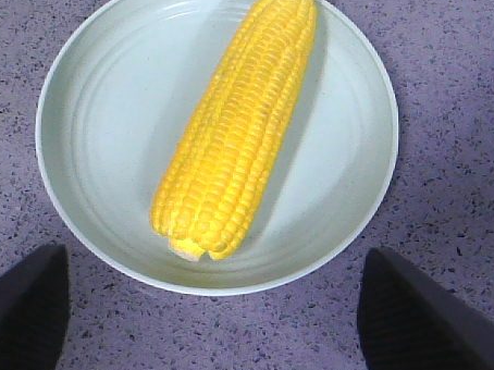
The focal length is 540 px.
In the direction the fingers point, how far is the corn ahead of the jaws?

Around 0.126 meters.

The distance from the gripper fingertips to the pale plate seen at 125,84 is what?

Around 0.221 meters.

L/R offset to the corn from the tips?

0.003 meters to the left.

